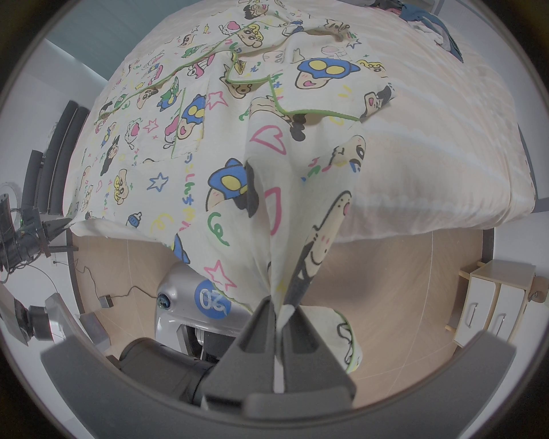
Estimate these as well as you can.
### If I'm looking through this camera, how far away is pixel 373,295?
0.477 metres

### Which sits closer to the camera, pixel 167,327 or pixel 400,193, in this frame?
pixel 400,193

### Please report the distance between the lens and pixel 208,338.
0.336 metres

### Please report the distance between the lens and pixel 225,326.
0.289 metres

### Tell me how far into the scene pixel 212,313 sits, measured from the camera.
0.291 metres

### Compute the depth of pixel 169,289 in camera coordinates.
0.312 metres

